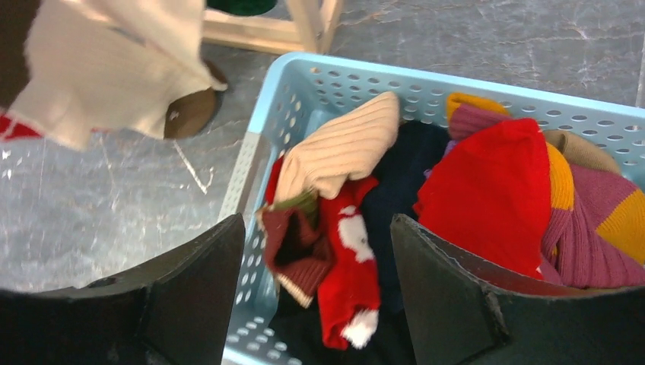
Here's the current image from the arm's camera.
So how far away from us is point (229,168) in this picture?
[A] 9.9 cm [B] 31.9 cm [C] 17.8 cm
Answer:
B
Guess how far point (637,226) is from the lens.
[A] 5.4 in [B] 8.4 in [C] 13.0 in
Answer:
B
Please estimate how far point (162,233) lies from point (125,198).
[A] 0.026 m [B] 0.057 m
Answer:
B
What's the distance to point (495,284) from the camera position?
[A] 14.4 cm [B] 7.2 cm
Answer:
B
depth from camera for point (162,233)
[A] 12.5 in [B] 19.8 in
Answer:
A
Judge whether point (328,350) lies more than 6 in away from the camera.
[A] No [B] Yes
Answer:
B
